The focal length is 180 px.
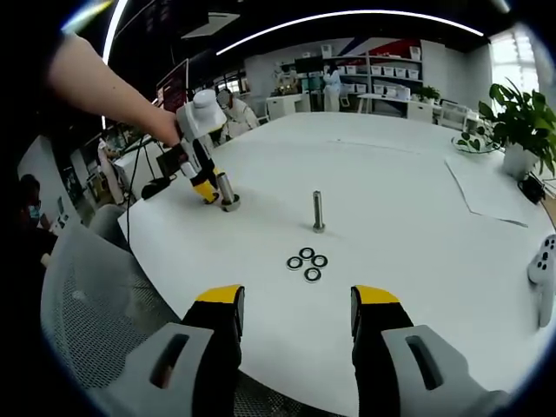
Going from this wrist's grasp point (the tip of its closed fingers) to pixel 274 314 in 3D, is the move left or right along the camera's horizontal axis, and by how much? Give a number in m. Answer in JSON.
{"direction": "left", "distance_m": 0.026}

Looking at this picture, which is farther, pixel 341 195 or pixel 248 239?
pixel 341 195

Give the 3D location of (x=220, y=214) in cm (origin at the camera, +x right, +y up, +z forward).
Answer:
(-12.6, -1.1, 31.9)

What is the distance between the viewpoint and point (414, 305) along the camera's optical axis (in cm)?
13.9

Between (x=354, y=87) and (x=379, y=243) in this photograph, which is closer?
(x=379, y=243)

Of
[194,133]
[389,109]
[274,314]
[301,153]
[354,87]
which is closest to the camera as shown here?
[274,314]

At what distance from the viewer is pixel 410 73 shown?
2.788 meters

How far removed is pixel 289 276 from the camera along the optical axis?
200 millimetres

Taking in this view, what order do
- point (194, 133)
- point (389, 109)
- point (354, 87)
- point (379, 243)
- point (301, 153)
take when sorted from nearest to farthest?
point (379, 243), point (194, 133), point (301, 153), point (389, 109), point (354, 87)

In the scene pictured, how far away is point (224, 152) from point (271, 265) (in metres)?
0.546

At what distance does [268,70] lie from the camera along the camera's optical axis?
426.4cm

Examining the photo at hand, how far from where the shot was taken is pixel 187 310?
6.75 inches

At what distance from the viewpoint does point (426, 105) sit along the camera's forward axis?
5.709ft

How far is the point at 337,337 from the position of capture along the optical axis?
13.5 centimetres

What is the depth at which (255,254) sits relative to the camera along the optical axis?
234 mm

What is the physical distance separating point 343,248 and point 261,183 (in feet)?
0.764

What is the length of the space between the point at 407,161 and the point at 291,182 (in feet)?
0.981

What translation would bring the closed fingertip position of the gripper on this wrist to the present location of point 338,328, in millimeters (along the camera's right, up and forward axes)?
(35, -59, 15)

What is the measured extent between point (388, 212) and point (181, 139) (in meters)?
0.362

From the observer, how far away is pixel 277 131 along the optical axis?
0.745m

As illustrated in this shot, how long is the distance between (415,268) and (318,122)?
2.601 ft

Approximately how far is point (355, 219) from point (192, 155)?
0.292 meters

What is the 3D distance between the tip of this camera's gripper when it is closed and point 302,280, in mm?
71

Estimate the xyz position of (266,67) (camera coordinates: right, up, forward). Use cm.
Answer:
(-69.2, 416.9, 423.6)

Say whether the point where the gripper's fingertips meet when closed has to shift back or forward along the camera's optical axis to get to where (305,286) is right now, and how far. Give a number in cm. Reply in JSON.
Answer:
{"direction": "forward", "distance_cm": 6.0}

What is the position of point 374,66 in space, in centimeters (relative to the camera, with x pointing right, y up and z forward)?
(214.9, 357.8, 322.7)

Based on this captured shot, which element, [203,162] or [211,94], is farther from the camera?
[203,162]
